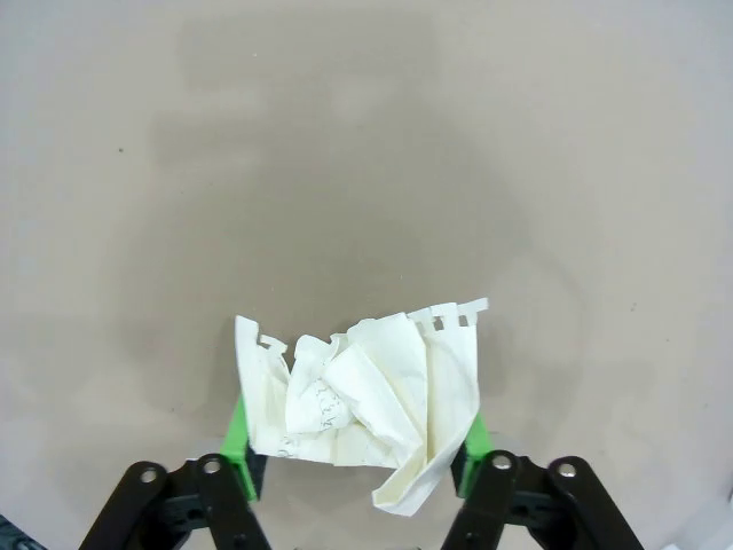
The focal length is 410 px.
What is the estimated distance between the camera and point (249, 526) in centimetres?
7.4

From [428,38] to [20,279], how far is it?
172mm

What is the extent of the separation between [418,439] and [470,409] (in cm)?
1.7

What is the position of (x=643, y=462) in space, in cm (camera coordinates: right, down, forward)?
(16.7, 10.7, 19.8)

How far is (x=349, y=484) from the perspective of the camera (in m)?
0.171

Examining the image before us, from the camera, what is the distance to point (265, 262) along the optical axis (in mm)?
132

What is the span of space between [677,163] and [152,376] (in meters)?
0.227

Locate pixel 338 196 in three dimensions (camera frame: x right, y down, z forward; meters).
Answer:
(-0.009, -0.028, 0.127)

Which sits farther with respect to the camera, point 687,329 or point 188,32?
point 687,329

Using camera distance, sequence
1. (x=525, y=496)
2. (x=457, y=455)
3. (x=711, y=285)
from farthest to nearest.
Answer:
(x=711, y=285) → (x=457, y=455) → (x=525, y=496)

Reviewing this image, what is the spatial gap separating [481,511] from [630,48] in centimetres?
16.0

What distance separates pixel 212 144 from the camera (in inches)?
4.60

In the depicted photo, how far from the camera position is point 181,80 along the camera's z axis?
4.26 inches

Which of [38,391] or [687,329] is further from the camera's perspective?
[687,329]

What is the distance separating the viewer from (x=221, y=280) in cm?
13.2

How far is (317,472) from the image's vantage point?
0.546ft

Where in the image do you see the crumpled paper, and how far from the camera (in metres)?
[361, 401], 0.115 metres

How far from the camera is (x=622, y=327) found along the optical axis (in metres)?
0.158
